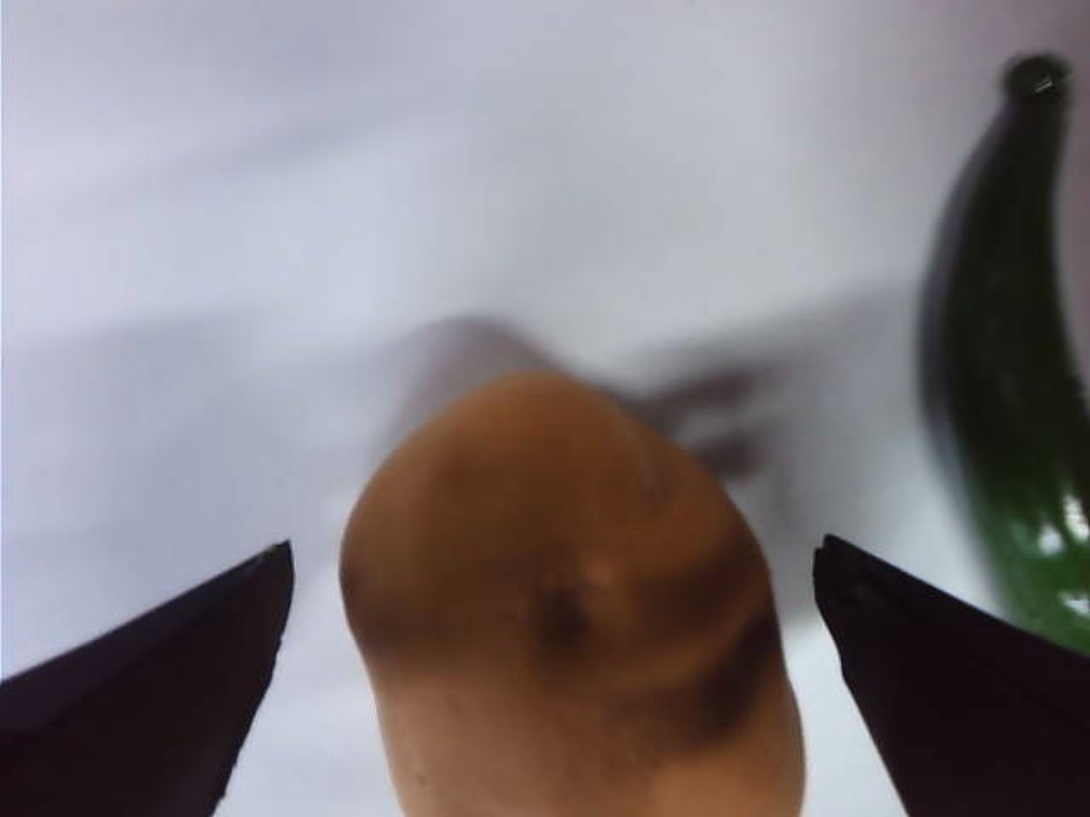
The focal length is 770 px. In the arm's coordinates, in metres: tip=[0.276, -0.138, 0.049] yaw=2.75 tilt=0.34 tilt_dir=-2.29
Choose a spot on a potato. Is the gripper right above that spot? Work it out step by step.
Potato: pixel (571, 596)
Where the gripper would land: (557, 565)
Error right in the image ≈ -0.002 m
Error up in the image ≈ 0.004 m
Image right, in the arm's axes = (cos(yaw), sin(yaw)) = (cos(2.75), sin(2.75)) = (-0.924, 0.382)
Image up, in the arm's axes = (-sin(yaw), cos(yaw)) = (-0.382, -0.924)
Move = error right * image right + error up * image up = -0.002 * (-0.924, 0.382) + 0.004 * (-0.382, -0.924) = (0.000, -0.004) m
Goal = tip + move = (0.276, -0.138) + (0.000, -0.004) = (0.276, -0.142) m
Distance to move = sqrt(0.000^2 + (-0.004)^2) = 0.004 m
Lined up (within 0.02 m)? 0.004 < 0.02, so yes
